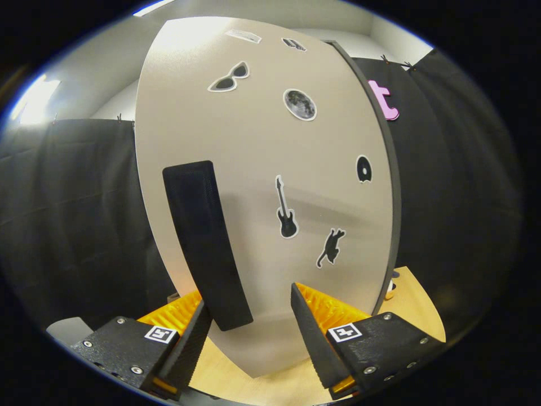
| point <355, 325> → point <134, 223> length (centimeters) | 112.2 |
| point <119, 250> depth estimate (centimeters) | 72.6 |
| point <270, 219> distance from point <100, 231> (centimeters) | 104.2 |
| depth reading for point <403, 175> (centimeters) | 71.7 |
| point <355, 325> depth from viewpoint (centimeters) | 6.6 |
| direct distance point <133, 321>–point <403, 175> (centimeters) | 100.6 |
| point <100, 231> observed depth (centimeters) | 65.5 |
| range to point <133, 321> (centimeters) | 5.6 |
